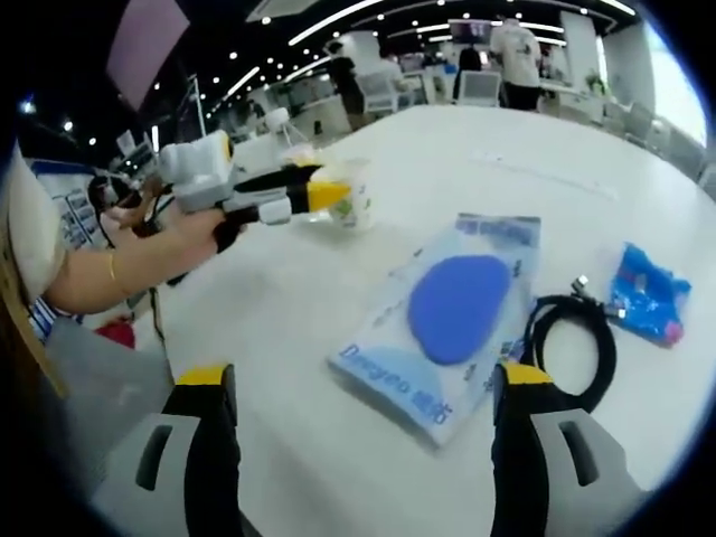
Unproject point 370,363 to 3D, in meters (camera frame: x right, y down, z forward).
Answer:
(0.005, 0.068, 0.153)

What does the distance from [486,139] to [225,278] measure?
0.59 metres

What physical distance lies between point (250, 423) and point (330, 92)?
17.538ft

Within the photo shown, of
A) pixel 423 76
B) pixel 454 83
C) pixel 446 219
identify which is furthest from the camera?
pixel 423 76

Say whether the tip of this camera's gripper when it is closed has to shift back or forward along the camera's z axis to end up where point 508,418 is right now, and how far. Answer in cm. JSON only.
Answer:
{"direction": "back", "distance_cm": 7.0}

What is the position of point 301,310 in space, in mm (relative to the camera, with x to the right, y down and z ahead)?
(-62, 47, 232)

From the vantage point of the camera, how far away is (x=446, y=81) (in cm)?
331.8

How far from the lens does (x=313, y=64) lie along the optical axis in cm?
359.9

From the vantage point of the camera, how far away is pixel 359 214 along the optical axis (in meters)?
0.28

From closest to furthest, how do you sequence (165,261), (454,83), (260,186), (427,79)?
(165,261) → (260,186) → (454,83) → (427,79)

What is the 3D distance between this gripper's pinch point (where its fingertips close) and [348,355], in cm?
4.0

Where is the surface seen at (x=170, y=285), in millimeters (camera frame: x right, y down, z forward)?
(-387, 44, 362)

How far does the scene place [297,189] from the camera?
0.22 meters

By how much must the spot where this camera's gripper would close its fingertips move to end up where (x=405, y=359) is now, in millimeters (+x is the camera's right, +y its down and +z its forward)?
(19, 12, 29)

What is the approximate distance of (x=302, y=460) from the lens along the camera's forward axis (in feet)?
0.41

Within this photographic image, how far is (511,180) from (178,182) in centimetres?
42.4

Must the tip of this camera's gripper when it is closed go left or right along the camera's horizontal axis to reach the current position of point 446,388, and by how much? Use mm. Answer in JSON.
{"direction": "right", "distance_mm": 44}

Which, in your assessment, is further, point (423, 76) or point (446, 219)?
point (423, 76)

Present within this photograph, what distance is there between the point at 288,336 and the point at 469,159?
40.7 cm

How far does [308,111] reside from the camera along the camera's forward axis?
4217mm

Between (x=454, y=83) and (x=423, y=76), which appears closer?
(x=454, y=83)

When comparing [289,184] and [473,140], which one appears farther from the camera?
[473,140]

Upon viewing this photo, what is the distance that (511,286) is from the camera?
16.9 cm

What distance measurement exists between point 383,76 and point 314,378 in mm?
2954

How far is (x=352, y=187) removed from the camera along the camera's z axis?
24.9 cm

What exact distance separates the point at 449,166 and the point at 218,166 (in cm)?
35.4

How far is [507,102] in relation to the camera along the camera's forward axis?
1.63 m
